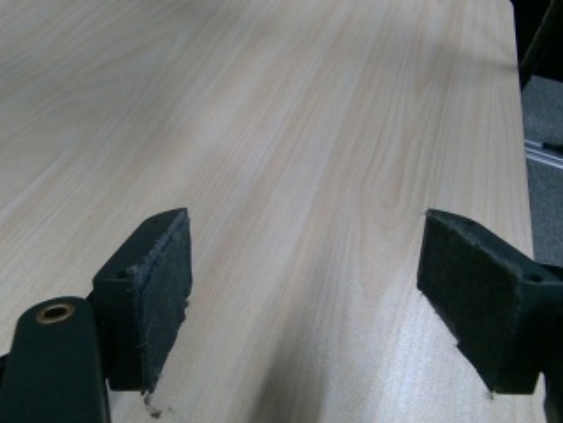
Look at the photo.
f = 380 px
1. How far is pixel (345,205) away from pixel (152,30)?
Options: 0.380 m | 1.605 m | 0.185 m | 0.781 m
0.185 m
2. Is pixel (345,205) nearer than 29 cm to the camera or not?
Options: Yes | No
Yes
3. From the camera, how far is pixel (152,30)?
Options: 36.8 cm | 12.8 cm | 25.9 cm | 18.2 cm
25.9 cm
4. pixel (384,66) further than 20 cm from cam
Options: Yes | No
Yes
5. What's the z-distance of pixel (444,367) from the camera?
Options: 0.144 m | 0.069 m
0.144 m
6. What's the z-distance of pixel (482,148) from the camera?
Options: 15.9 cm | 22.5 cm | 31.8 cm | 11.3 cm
22.5 cm
